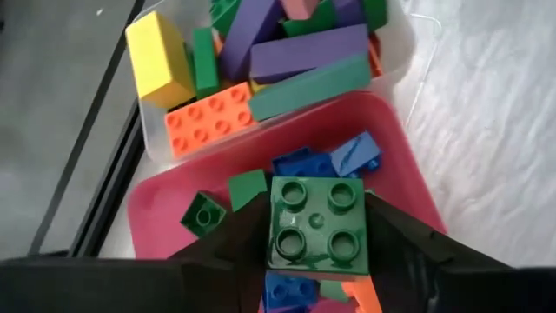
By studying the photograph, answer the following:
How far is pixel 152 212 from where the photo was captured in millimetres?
211

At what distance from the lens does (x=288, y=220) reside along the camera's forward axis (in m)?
0.10

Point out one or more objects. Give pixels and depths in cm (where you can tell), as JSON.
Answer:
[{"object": "dark green square block", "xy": [317, 228], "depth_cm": 9.3}, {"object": "pink tray", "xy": [156, 209], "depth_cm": 21.3}, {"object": "clear tray", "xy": [153, 143]}]

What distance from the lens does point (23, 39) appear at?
5.959 ft

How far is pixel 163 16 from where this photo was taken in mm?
217

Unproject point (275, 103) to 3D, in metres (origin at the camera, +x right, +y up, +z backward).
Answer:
(-0.003, 0.033, -0.168)

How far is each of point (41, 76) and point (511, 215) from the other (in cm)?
229.6

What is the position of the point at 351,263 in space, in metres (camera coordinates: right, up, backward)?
(0.022, -0.032, -0.087)

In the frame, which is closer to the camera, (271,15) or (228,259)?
(228,259)

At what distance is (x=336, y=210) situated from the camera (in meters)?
0.09

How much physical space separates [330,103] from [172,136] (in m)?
0.11

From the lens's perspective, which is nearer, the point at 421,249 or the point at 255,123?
the point at 421,249

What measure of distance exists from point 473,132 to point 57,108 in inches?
80.90

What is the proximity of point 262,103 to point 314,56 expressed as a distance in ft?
0.14

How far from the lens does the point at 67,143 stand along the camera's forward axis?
157.0cm

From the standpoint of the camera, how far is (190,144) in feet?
0.61

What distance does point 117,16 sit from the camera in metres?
1.58
